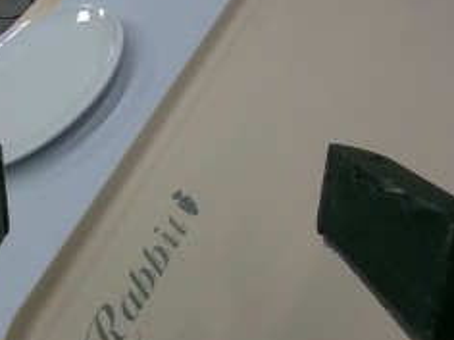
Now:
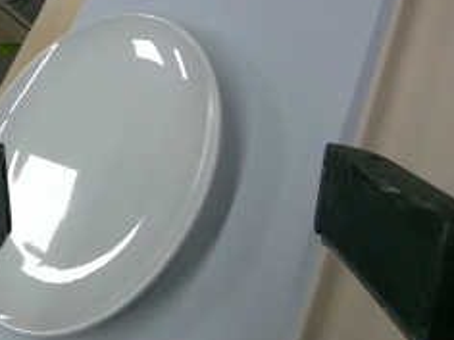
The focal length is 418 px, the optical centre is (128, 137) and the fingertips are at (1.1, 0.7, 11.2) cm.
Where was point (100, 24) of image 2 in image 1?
[69, 10]
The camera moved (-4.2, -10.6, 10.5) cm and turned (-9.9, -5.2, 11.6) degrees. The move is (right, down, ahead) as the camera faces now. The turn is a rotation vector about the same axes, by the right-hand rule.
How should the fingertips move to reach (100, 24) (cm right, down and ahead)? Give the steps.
In image 1: (69, 10)
Lens distortion: small
Without the rotation = (69, 10) rotated by (9.9, 5.2, -11.6) degrees = (71, -60)
Parallax in y = -60 − 24 = -84 px
Pixels from centre = -60 − 137 = -197 px
Depth = (focal length × move down − pixels from centre × move ahead) ÷ parallax = (418 × (-10.6) − (-197) × 10.5) ÷ (-84) = (-4430.8 − (-2068.5)) ÷ (-84) = -2362.3 ÷ (-84) = 28.1 cm
Right of the camera = (x − centre x) × depth ÷ focal length = (100 − 128) × 28.1 ÷ 418 = -1.9 cm
Down from the camera = (y − centre y) × depth ÷ focal length = (24 − 137) × 28.1 ÷ 418 = -7.6 cm
Offset = (right, down, depth) − fingertips = (-1.9, -7.6, 28.1) − (1.1, 0.7, 11.2) = (-3.0, -8.3, 16.9) cm
If I closed now, would that point be between the fingertips? no
